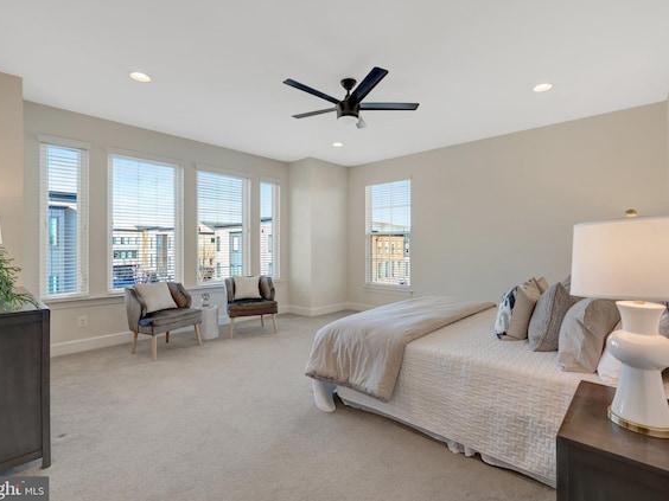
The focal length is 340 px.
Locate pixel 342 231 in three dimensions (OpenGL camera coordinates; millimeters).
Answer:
(157, 361, -6491)

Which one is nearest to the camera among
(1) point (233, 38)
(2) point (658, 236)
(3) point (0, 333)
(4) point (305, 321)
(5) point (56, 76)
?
(2) point (658, 236)

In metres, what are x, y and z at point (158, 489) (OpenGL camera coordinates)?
(-0.89, -1.22, -1.78)

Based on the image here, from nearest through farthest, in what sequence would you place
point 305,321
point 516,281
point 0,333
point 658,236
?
point 658,236, point 0,333, point 516,281, point 305,321

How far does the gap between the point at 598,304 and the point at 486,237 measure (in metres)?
3.18

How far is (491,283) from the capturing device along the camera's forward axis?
15.4ft

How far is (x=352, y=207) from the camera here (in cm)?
651

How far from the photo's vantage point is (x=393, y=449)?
2063 millimetres

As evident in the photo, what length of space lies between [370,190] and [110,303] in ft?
14.2

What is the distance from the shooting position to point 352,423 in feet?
7.80

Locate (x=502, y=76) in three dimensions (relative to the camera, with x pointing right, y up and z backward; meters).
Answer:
(1.49, 1.55, -2.98)

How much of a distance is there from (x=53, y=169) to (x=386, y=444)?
4424 mm

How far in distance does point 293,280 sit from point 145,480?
441 cm

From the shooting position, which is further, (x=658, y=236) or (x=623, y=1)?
(x=623, y=1)

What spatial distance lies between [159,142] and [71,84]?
1.37m

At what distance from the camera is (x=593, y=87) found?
3.17 metres

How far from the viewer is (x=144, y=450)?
212 centimetres

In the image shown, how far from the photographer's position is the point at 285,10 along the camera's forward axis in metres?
2.21

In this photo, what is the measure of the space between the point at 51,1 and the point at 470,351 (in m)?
3.36

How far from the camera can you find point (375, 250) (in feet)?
20.4

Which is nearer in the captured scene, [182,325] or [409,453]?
[409,453]

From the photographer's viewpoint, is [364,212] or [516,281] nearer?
[516,281]

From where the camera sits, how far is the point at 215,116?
4.06 m
